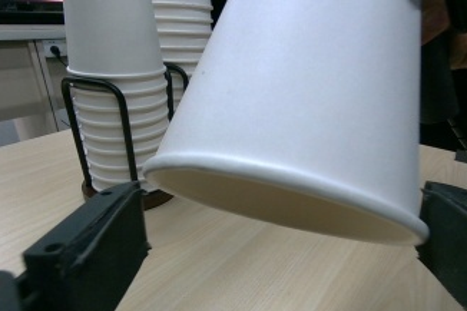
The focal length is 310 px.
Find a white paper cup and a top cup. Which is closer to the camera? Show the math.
White paper cup: at (294, 155), depth ≈ 7.7 cm
Top cup: at (111, 25), depth ≈ 25.0 cm
Comparison: 7.7 < 25.0
Closer: white paper cup
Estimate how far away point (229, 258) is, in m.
0.261
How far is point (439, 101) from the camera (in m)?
0.190
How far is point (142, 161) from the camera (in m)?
0.302
